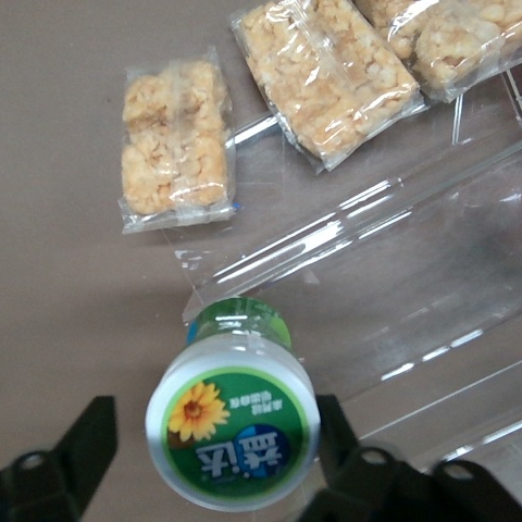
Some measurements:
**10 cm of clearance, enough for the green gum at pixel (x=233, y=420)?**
Yes

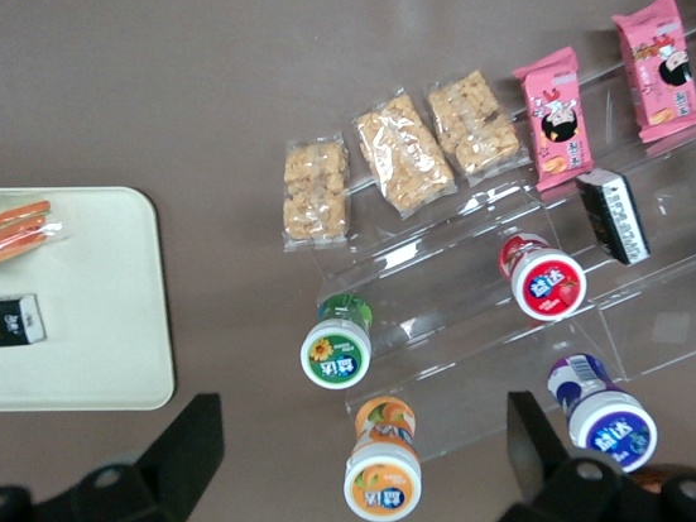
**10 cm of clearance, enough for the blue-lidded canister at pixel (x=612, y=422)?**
Yes

